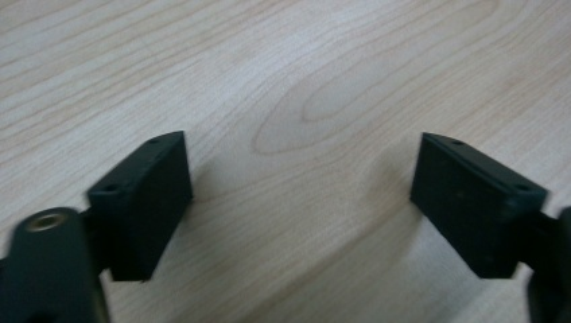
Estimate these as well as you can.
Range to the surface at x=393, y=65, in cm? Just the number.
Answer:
11.8
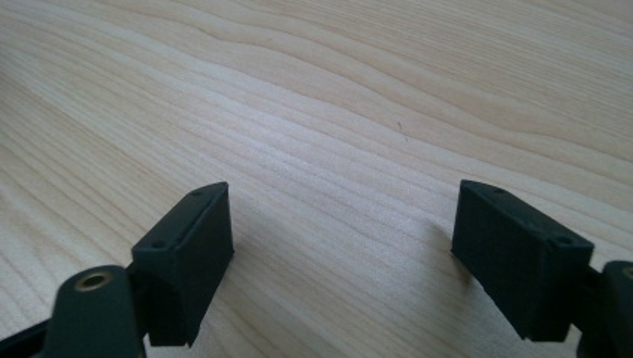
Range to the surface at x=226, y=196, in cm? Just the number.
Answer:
10.2
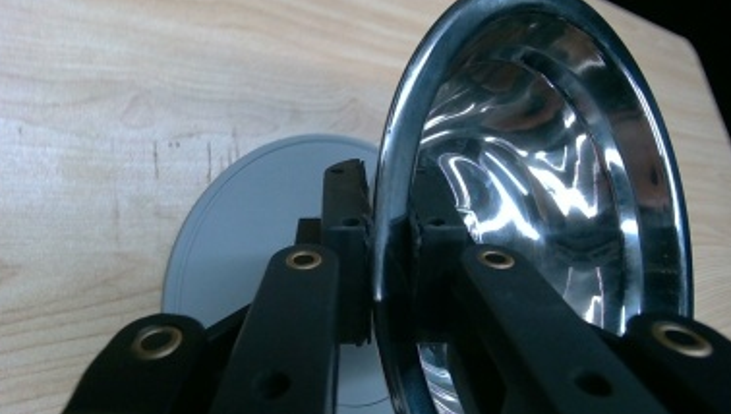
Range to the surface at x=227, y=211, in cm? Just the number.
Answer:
16.7
